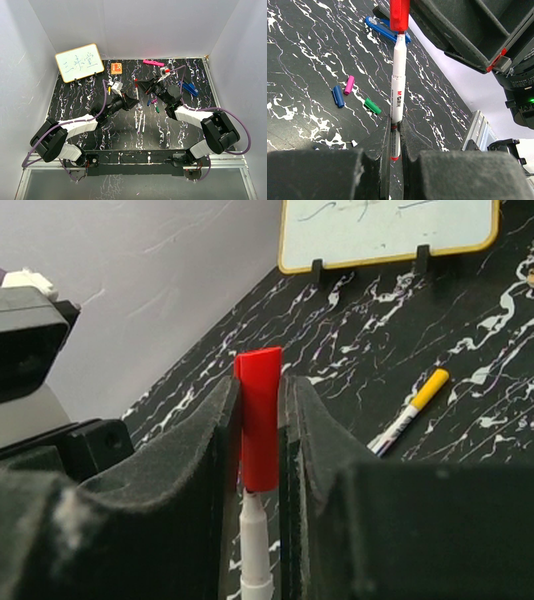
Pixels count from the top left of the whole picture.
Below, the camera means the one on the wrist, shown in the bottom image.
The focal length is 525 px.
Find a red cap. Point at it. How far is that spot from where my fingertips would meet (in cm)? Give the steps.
Where the fingertips would meet: at (262, 384), depth ≈ 14.9 cm
Red cap: at (258, 434), depth ≈ 14.8 cm
Ahead = object depth - fingertip depth = 14.8 - 14.9 = -0.1 cm
Right of the fingertips ≈ -0.1 cm
Down from the fingertips ≈ 1.4 cm
Distance = sqrt(ahead^2 + right^2 + down^2) = sqrt((-0.1)^2 + (-0.1)^2 + 1.4^2) = 1.4 cm
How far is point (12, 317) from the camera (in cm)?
18.2
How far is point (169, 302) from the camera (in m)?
0.761
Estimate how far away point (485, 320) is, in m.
0.478
